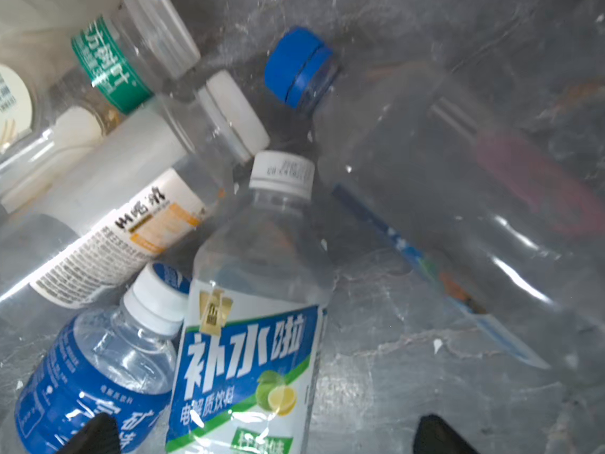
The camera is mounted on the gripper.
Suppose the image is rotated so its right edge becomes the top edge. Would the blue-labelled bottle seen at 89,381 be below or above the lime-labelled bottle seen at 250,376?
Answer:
Below.
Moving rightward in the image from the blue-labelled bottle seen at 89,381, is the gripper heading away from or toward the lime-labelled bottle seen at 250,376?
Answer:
Toward.
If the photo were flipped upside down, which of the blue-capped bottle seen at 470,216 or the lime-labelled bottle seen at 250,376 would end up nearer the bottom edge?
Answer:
The blue-capped bottle.
